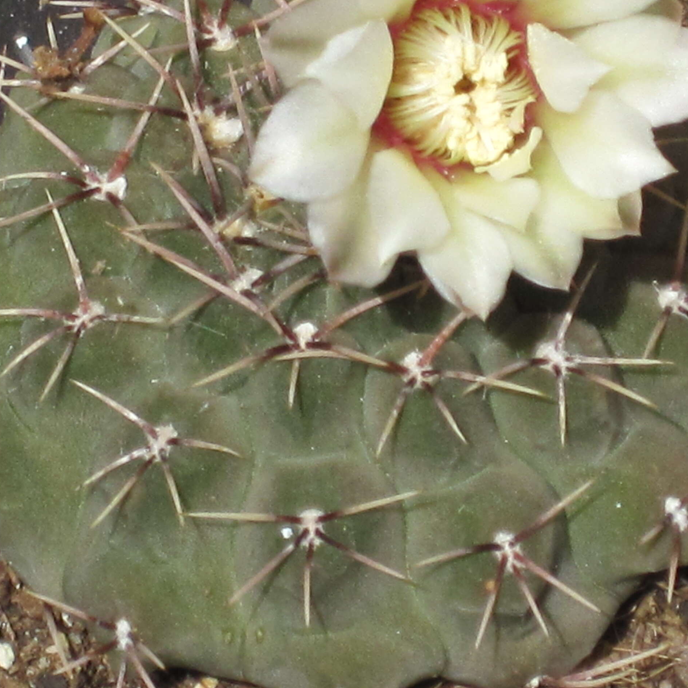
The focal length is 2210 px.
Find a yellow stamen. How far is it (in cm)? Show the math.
Location: (460, 87)
Endpoints: (435, 8), (483, 167)
Span in the image = sqrt((483 - 435)^2 + (167 - 8)^2) = 166 px
Actual span ≈ 1.4 cm
Distance from the camera = focal length * actual span / span in the image = 2210 * 1.4 / 166 = 18.6 cm
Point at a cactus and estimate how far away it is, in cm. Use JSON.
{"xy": [313, 382], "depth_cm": 19.8}
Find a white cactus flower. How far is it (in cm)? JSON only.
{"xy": [482, 63], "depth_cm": 17.9}
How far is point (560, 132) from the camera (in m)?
0.178
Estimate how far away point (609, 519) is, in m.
0.207
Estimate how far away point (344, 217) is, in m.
0.170
